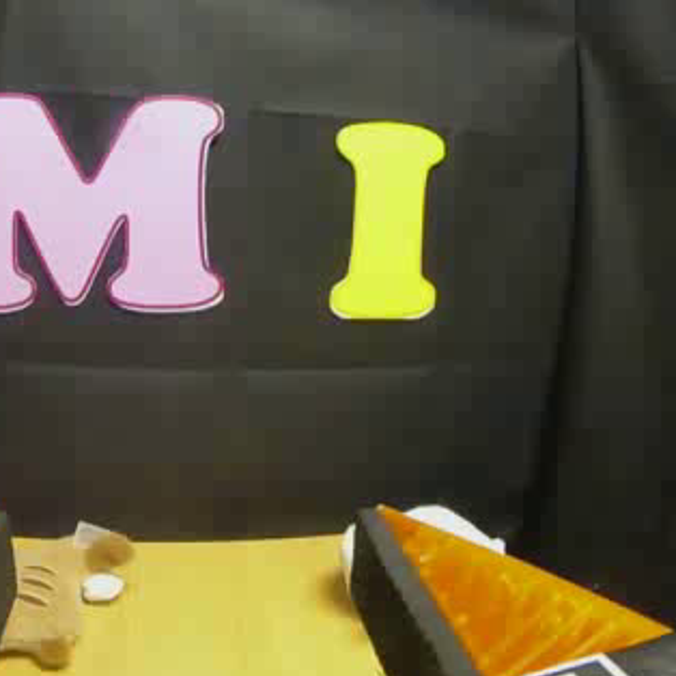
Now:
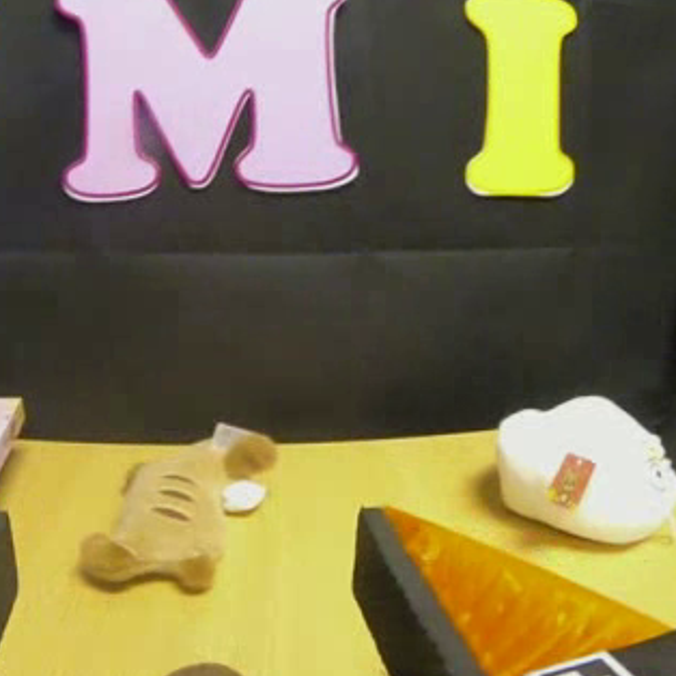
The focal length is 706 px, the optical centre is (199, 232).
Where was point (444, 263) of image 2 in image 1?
[304, 381]
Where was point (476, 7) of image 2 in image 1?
[348, 139]
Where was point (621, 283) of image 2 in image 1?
[480, 397]
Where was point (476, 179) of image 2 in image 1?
[339, 303]
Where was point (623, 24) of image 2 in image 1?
[492, 154]
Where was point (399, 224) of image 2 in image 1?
[261, 344]
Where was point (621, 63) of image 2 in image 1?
[487, 192]
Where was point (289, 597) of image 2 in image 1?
out of view
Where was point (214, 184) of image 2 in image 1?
[86, 302]
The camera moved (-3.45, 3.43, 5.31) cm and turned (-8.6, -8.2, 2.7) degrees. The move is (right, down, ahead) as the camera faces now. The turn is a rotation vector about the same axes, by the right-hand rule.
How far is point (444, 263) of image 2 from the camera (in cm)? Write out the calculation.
Same point in image 1: (304, 381)
Lens distortion: too large to triangulate
Depth by eye ≈ 86.7 cm
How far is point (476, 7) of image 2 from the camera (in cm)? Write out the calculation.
Same point in image 1: (348, 139)
Lens distortion: too large to triangulate
Depth by eye ≈ 82.2 cm
